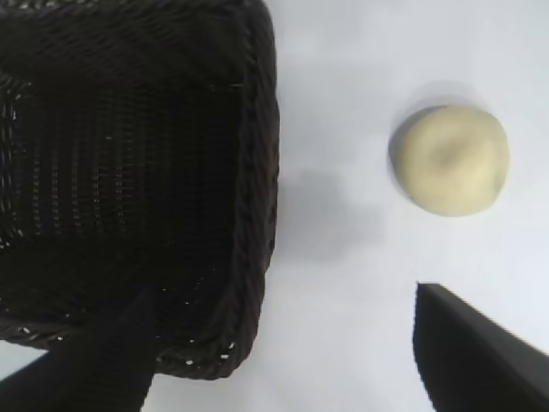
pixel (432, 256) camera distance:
29.0 centimeters
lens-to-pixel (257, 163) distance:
19.8 centimeters
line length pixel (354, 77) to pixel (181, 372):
21.0 centimeters
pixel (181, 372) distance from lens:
22.6 centimeters
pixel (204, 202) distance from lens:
33.2 centimeters
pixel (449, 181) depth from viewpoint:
25.7 centimeters
